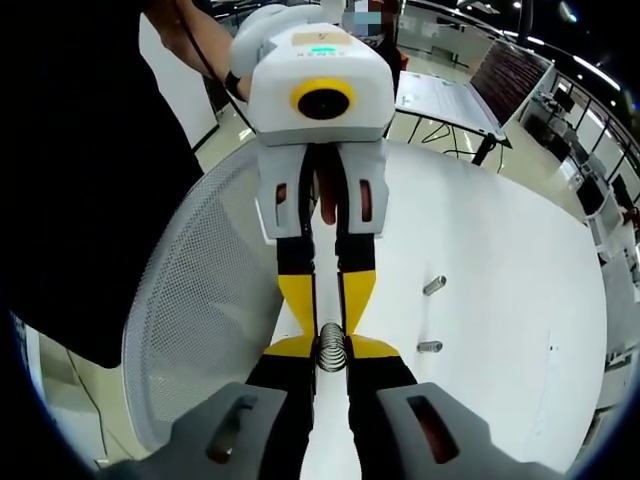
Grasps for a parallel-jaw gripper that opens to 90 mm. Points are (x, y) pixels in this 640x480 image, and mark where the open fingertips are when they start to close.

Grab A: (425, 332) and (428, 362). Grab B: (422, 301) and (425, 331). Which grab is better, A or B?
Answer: A

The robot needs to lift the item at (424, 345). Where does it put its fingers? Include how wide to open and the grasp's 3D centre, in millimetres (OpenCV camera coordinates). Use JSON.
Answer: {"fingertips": [[415, 335], [441, 358]], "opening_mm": 55, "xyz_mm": [136, 140, 240]}

